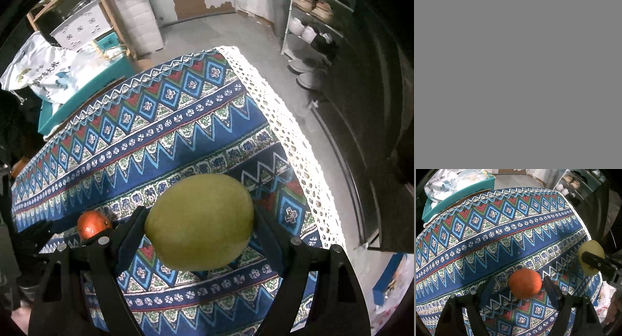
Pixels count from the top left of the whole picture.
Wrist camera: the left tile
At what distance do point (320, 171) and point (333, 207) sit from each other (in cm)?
4.2

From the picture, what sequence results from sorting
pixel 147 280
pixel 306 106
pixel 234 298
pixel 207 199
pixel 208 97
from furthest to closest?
pixel 306 106
pixel 208 97
pixel 147 280
pixel 234 298
pixel 207 199

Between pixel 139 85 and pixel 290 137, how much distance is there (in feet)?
0.714

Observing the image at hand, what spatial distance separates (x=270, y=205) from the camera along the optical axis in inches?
5.66

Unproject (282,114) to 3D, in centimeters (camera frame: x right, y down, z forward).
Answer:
(9.2, -5.9, 15.6)

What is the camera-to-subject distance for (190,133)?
187 mm

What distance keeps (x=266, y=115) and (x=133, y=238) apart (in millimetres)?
168

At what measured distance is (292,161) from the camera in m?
0.142

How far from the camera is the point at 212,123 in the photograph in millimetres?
182

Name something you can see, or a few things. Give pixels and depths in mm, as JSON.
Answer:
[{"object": "large yellow-green fruit", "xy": [199, 222], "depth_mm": 84}, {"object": "orange", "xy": [90, 224], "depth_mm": 139}]

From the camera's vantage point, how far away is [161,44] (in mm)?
791

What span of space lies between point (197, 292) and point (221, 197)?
12.6 centimetres

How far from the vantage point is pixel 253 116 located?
164 millimetres

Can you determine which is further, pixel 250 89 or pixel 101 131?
pixel 101 131

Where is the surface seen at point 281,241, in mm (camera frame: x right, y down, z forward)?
(43, 39, 69)

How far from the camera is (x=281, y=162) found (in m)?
0.145

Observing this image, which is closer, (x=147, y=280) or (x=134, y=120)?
(x=147, y=280)

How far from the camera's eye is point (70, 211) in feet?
0.620
